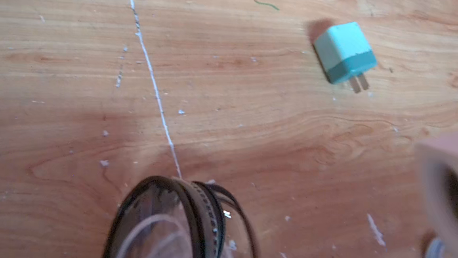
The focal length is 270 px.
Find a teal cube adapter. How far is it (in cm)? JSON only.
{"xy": [342, 49], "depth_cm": 23.9}
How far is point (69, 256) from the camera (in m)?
0.150
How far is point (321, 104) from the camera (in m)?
0.246
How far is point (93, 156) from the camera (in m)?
0.168
